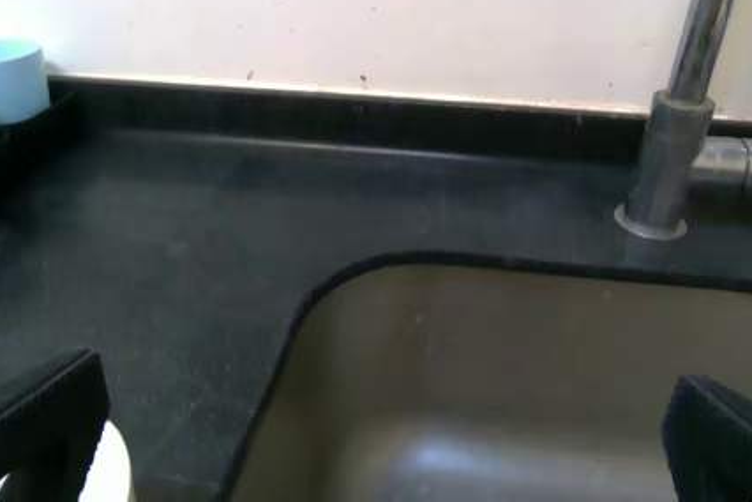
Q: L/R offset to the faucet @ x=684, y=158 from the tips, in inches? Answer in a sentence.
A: Laterally, the faucet @ x=684, y=158 lies away from the gripper tips by 7.3 inches to the right.
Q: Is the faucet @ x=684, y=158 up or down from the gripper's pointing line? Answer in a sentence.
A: For pointing at the faucet @ x=684, y=158, the required vertical shift in gripper coordinates is down.
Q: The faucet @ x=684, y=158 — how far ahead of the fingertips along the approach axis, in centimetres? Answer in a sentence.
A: The forward distance from the fingertips along the approach axis to the faucet @ x=684, y=158 is 26.9 centimetres.
